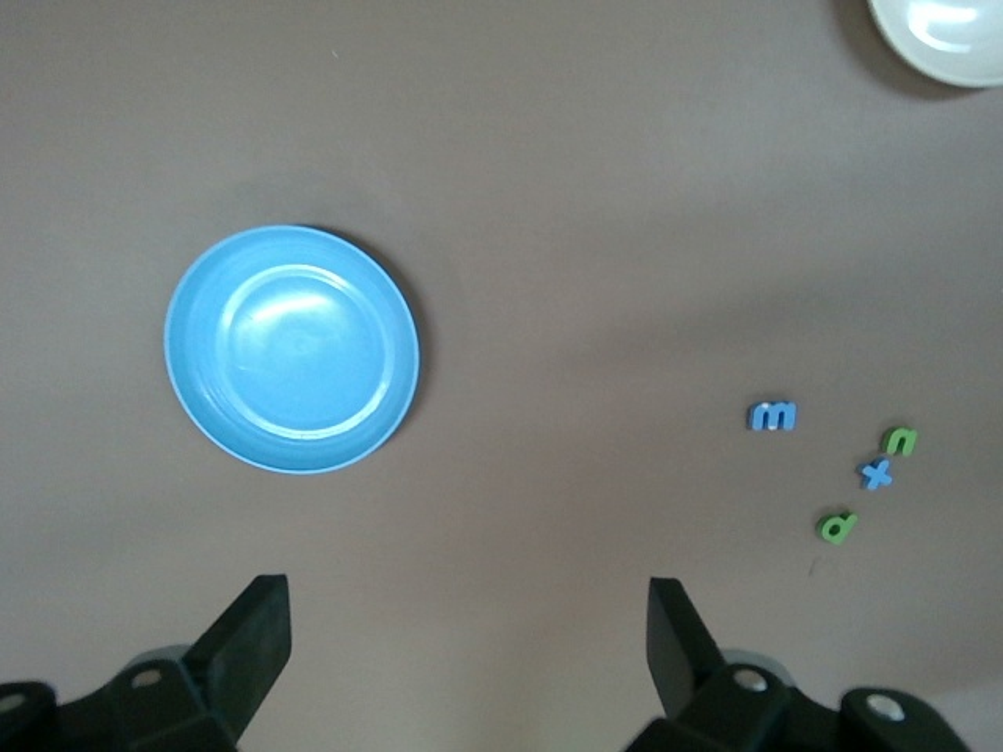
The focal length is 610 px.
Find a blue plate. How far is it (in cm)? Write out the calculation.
Location: (290, 337)
Edge pixels: (165, 349), (417, 349)
Span in the image = 417 - 165 = 252 px
True span ≈ 19.7 cm
Distance from the camera = focal length · true span / span in the image = 610 · 19.7 / 252 = 47.7 cm
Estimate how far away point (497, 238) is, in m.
0.490
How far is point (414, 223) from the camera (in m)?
0.485
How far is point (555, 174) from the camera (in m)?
0.480
